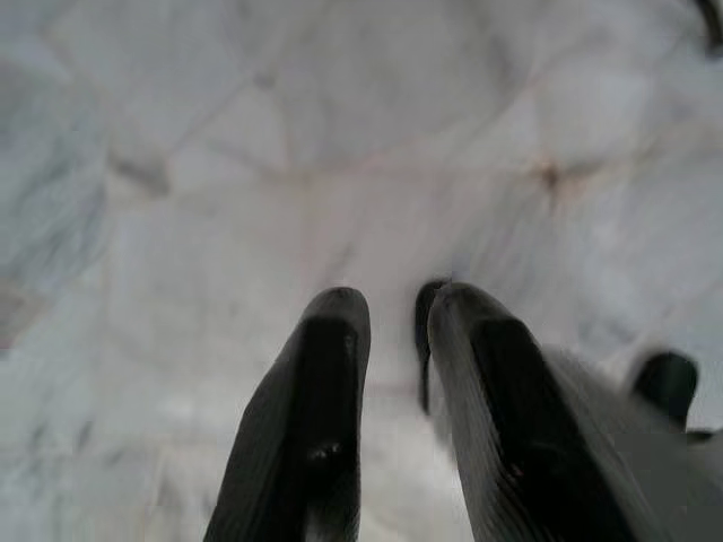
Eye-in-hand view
Question: What is the depth value of pixel (619, 209)? I need it in centimetres.
Answer: 67.1

Question: Tell me how far into the scene pixel (611, 272) sits, measured from the camera. I need it in centimetres.
Answer: 66.2

Question: what is the distance from camera to pixel (43, 54) minus the distance to pixel (275, 168)
I need it in centimetres.
Answer: 13.1

